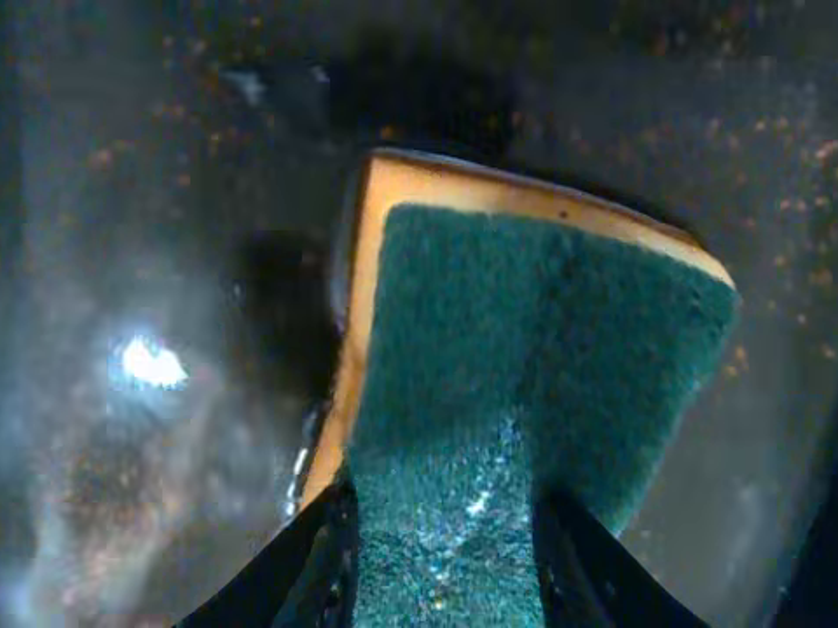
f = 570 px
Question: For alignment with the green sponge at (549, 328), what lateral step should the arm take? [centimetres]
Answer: 1.5 cm to the right

